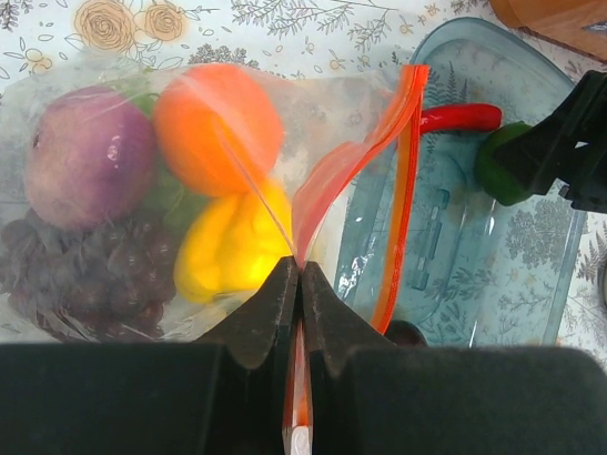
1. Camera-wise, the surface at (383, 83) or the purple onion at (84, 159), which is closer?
the purple onion at (84, 159)
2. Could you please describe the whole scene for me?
A clear plastic bag with an orange-red edge holds colorful produce-like items, including purple, orange and yellow ones and a dark cluster like grapes. Beside it is a pale blue tray with a few more items, and everything rests on a white cloth with floral and leafy patterns. Black gripper parts reach in from the bottom and the right.
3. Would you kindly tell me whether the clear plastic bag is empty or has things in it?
The clear plastic bag has several things in it.
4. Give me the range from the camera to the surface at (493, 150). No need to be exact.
about 43 centimetres
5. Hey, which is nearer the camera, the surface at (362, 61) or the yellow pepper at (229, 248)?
the yellow pepper at (229, 248)
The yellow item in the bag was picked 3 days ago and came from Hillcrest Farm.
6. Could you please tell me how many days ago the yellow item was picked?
3 days ago.
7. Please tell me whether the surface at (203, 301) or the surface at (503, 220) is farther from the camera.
the surface at (503, 220)
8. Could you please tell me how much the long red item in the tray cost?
Sorry, I can't tell its price from the photo.
